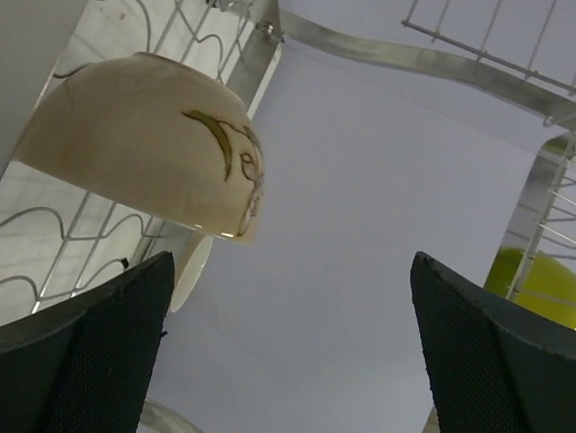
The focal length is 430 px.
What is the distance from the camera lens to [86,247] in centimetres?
37.7

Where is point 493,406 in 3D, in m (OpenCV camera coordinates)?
(0.040, 0.037, 0.083)

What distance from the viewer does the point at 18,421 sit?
0.073 m

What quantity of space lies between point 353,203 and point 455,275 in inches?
29.59

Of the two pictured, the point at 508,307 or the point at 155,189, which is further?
the point at 155,189

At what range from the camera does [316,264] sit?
865 mm

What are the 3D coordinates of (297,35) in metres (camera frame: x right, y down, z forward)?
(0.009, -0.172, 0.408)

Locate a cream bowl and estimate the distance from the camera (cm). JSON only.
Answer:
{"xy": [149, 143], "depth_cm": 16.4}

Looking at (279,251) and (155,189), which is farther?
(279,251)

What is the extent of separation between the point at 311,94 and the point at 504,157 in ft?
1.350

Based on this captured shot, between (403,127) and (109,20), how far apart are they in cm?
67.5

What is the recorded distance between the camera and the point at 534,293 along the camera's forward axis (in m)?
0.341

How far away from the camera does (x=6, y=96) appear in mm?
142

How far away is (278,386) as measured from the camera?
0.868 m

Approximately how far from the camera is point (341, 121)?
0.863 metres

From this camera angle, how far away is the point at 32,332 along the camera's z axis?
0.278ft

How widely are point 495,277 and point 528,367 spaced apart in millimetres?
350

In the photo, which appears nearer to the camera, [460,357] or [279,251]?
[460,357]
